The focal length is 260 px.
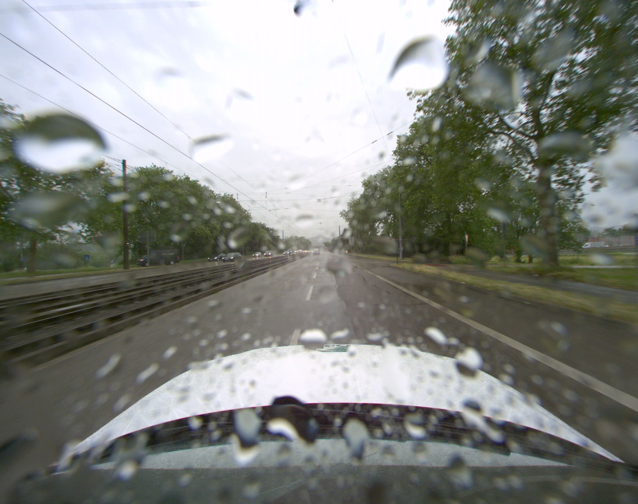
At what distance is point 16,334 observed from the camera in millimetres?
5542

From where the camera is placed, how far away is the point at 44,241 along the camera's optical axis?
77.7ft

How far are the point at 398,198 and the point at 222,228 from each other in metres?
41.1

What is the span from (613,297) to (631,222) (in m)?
12.4

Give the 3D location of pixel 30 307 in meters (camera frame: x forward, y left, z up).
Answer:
(8.57, 9.27, -1.75)

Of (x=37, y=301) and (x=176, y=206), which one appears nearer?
(x=37, y=301)

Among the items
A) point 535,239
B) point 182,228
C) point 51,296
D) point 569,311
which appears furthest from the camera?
point 535,239

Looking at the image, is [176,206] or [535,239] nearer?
[176,206]

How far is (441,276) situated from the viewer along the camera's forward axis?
12209mm

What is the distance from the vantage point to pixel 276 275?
14542mm

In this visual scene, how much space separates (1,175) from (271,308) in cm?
2881

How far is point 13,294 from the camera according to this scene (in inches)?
432

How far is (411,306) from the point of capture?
6.71 metres

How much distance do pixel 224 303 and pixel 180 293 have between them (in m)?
4.13

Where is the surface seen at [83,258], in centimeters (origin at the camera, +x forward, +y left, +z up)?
(3755, 3358, -84)

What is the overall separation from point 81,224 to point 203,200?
2733cm

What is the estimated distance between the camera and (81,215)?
1089 inches

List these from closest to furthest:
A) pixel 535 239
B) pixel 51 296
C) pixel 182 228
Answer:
pixel 51 296
pixel 182 228
pixel 535 239

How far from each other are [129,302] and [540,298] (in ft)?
40.3

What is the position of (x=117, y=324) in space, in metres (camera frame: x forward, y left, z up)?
(5.11, 3.90, -1.39)

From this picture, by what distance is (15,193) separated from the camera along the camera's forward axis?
22095 mm

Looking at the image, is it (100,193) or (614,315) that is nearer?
(614,315)

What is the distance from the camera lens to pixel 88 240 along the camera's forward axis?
2898cm
